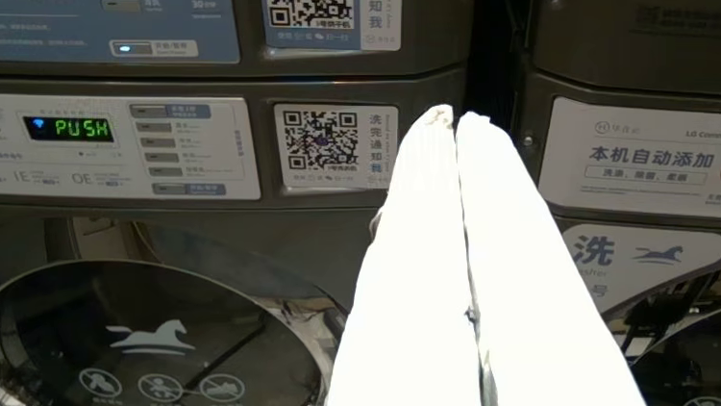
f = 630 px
the spot at (71, 206)/the spot at (216, 369) closer to camera	spot at (71, 206)
measured distance the spot at (71, 206) to the spot at (216, 369) (m)	0.279
real distance the spot at (361, 52) to the spot at (170, 342) (m)	0.436
measured depth of the spot at (696, 86) (m)	0.450
camera depth of the spot at (361, 52) (m)	0.469
depth order the spot at (68, 225) vs the spot at (170, 342) - farther	spot at (170, 342)
camera range to the spot at (194, 76) (m)	0.487
